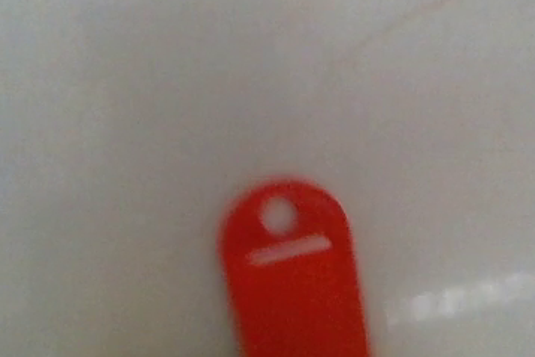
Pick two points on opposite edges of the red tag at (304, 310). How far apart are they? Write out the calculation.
Actual size ≈ 2.1 cm
Edges: (237, 325), (361, 299)
Apparent size = √((361 - 237)² + (325 - 299)²) = 127 px
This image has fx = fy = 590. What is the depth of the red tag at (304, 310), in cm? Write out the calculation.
Depth = focal length × actual size / apparent size = 590 × 2.1 / 127 = 9.8 cm
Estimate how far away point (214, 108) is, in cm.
9.2
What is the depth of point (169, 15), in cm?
8.7
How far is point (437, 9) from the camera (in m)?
0.09
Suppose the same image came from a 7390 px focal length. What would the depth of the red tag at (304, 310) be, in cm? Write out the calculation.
Depth = focal length × actual size / apparent size = 7390 × 2.1 / 127 = 122.2 cm
